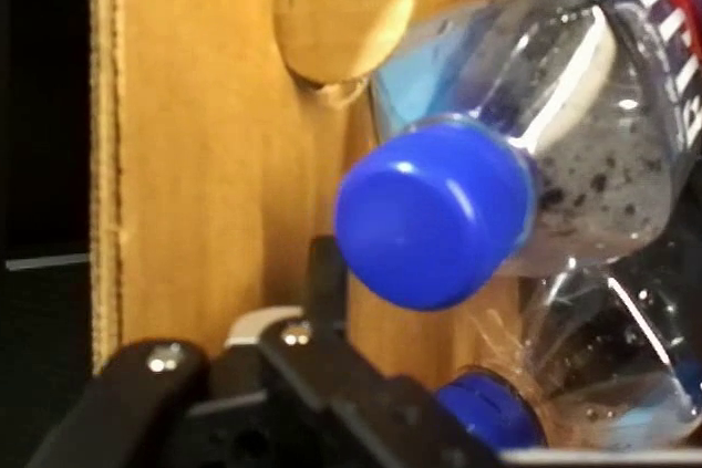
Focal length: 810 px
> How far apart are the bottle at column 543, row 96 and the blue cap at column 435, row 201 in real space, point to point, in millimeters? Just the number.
44
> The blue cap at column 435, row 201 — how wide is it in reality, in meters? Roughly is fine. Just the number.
0.04
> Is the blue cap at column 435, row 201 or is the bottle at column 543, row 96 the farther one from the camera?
bottle
